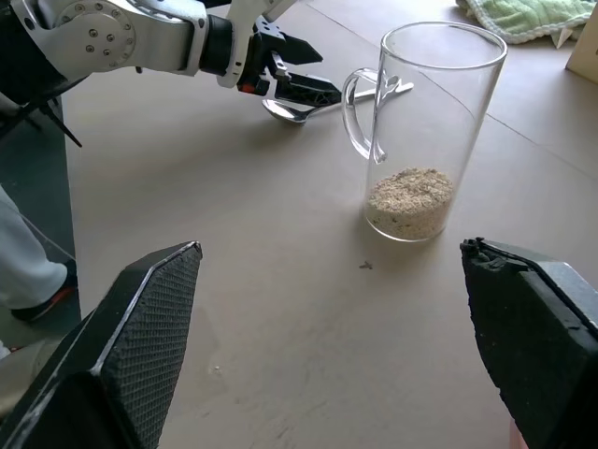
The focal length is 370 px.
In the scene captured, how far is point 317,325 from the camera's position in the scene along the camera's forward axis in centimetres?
22.5

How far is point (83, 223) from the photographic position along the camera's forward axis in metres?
0.293

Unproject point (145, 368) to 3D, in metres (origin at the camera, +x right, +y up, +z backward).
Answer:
(-0.027, -0.026, -0.066)

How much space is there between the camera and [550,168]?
303mm

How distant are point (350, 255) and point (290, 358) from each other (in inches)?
3.28

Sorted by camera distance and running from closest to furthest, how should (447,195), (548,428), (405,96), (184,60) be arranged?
(548,428), (405,96), (447,195), (184,60)

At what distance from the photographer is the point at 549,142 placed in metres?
0.326

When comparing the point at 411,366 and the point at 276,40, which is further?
the point at 276,40

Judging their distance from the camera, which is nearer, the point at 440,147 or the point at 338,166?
the point at 440,147

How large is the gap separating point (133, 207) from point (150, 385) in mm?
263

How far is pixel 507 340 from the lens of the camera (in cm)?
7.7

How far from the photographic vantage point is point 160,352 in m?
0.073

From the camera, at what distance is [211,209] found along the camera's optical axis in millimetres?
297

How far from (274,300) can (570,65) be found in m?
0.423

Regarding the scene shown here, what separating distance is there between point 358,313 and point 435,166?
0.331ft

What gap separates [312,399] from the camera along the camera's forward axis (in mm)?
197

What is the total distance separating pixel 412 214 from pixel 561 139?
7.60 inches

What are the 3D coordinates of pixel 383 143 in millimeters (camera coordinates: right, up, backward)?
(55, 50, -226)

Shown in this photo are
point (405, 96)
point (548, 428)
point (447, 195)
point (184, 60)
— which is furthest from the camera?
point (184, 60)

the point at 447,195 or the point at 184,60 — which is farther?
the point at 184,60

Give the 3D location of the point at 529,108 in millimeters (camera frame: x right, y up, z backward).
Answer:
(234, 118, -364)

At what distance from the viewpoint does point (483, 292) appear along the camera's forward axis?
0.086 meters
